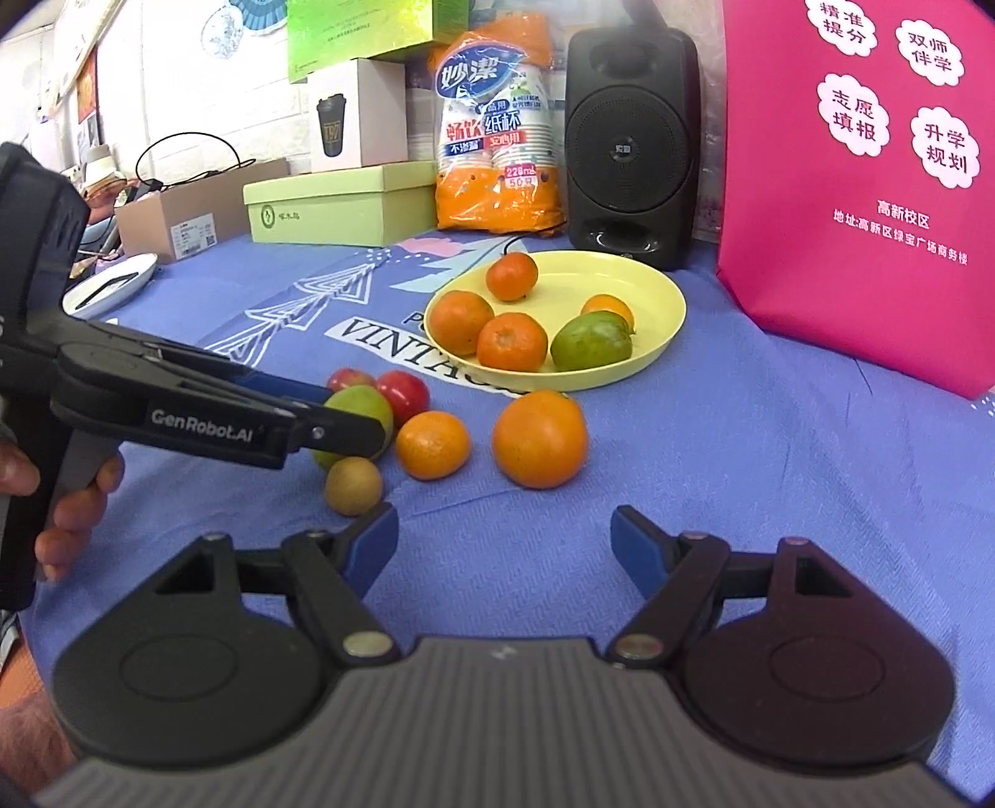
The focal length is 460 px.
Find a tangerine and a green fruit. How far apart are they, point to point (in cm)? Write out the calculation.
Tangerine: pixel (540, 433), depth ≈ 19.3 cm
Green fruit: pixel (596, 337), depth ≈ 25.1 cm
Gap across the image ≈ 6.0 cm
Depth gap = 25.1 − 19.3 = 5.8 cm
Total distance = √(gap across the image² + depth gap²) = √(6.0² + 5.8²) = 8.3 cm
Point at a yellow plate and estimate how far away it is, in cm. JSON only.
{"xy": [571, 276], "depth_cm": 38.7}
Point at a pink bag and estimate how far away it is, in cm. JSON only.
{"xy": [858, 228], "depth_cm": 24.7}
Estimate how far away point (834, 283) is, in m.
0.263
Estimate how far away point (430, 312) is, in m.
0.327
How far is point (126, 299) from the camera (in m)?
0.480
